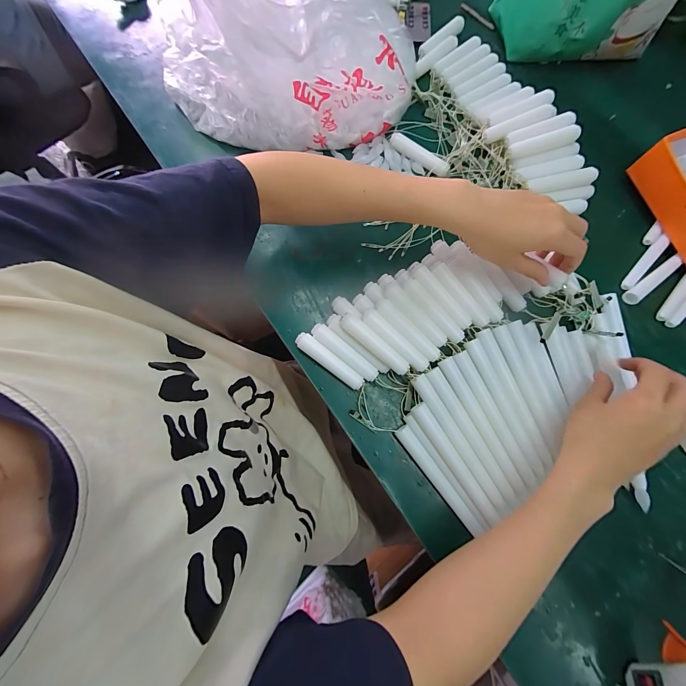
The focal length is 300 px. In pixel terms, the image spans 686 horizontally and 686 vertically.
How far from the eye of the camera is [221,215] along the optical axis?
0.261 meters

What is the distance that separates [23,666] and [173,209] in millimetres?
255

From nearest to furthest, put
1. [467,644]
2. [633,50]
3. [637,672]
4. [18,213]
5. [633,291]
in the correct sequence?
1. [18,213]
2. [467,644]
3. [637,672]
4. [633,291]
5. [633,50]

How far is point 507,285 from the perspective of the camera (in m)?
0.357

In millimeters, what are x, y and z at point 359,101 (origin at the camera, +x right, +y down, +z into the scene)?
(22, -316, 388)

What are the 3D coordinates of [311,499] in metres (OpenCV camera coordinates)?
(-0.043, 0.211, 0.401)

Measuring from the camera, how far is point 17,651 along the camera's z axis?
0.119m

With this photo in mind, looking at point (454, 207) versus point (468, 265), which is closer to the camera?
point (454, 207)

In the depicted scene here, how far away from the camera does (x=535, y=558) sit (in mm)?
226

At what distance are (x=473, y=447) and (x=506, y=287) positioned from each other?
0.193 meters

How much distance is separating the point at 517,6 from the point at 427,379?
1.858 feet

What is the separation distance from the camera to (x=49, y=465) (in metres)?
0.141

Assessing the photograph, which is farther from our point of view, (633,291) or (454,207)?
(633,291)

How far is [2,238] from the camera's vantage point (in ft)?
0.537

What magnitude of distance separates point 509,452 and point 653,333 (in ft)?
0.825

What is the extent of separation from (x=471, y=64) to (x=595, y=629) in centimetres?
71.6

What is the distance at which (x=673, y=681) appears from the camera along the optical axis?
241 millimetres

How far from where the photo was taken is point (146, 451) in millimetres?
184

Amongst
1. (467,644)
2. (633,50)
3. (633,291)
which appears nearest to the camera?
(467,644)

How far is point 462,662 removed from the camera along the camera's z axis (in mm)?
194

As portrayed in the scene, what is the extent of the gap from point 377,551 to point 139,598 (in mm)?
835

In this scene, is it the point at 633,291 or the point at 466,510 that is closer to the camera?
the point at 466,510

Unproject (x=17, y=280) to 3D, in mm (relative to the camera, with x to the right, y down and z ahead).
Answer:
(-182, -35, 166)
